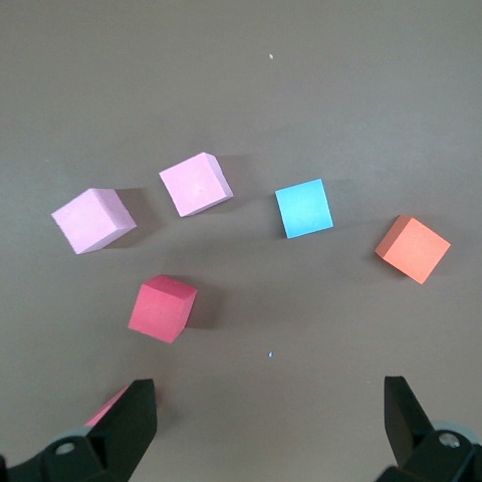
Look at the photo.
[request] If I'm looking through this camera, how far away is the orange cube near (x=413, y=249)?
A) 471 mm B) 269 mm C) 825 mm D) 1443 mm
[reply] A
[request] To point the jaws dead-on at the orange cube near (x=413, y=249), how much should they move horizontally and vertically in the tool frame?
A) 156 mm to the right; 15 mm up B) 156 mm to the left; 15 mm up
[reply] A
